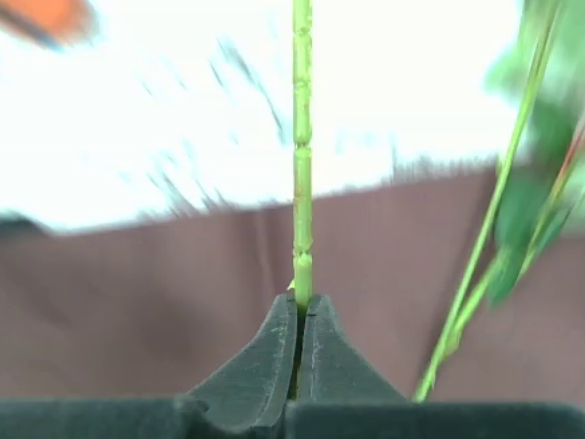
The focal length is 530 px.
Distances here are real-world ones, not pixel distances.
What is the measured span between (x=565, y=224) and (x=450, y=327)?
0.099 metres

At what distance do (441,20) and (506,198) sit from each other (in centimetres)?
14.0

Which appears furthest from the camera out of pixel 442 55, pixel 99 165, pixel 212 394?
pixel 99 165

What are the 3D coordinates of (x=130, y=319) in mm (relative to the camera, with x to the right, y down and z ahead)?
(-122, 76, 404)

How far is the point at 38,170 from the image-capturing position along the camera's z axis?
17.58 inches

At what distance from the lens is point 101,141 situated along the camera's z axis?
0.435 m

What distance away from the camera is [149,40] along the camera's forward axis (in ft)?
1.432

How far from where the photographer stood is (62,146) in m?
0.444

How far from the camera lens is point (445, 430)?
0.032m

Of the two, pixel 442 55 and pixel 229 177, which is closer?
pixel 442 55

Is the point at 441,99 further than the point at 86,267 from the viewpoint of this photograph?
No

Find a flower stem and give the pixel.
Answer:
(300,115)

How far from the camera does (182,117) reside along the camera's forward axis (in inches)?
16.51

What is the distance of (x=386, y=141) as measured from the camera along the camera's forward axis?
37.5 centimetres

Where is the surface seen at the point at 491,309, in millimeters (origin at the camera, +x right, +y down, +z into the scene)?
(133, 60, 339)

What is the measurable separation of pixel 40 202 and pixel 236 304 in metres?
0.189

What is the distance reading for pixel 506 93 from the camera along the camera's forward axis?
1.167 ft

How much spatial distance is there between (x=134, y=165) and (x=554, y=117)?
308 mm
